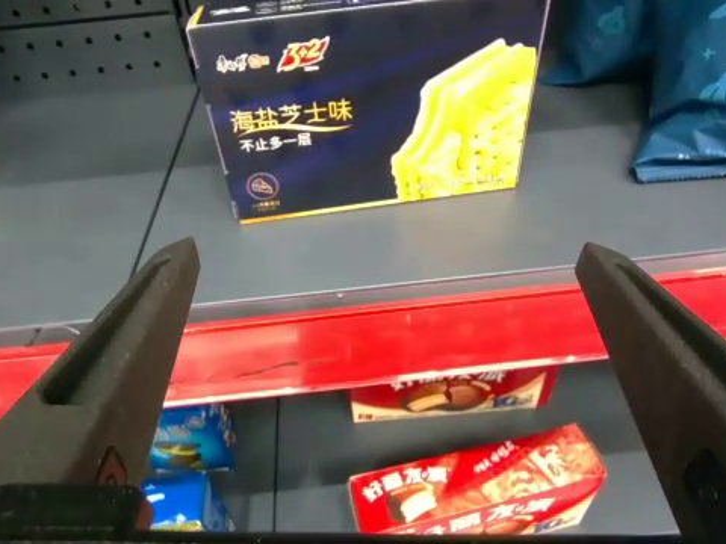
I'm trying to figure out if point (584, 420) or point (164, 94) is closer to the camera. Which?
point (164, 94)
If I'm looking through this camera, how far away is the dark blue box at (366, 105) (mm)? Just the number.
259
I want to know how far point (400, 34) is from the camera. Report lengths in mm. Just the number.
243
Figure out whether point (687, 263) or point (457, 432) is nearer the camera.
point (687, 263)
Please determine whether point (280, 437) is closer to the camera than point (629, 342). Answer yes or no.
No.
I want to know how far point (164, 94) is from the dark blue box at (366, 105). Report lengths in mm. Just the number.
246
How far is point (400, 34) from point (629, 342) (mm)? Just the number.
197
